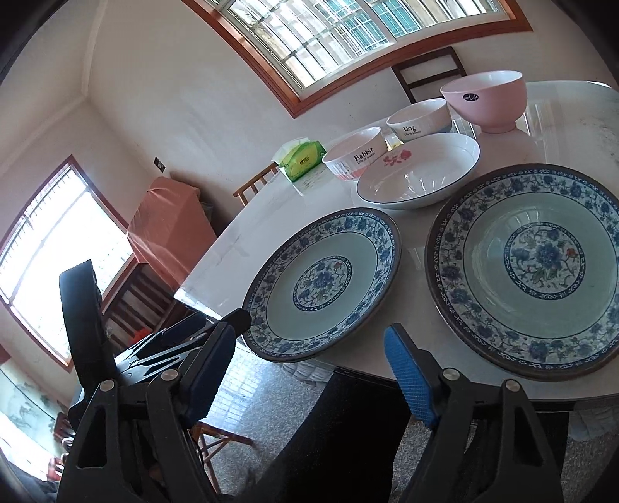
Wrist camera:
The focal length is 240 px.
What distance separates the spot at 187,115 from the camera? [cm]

157.2 cm

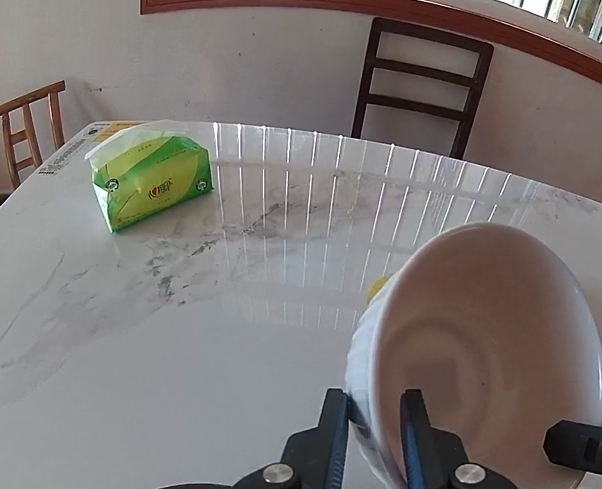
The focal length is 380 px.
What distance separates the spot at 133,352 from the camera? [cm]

29.4 cm

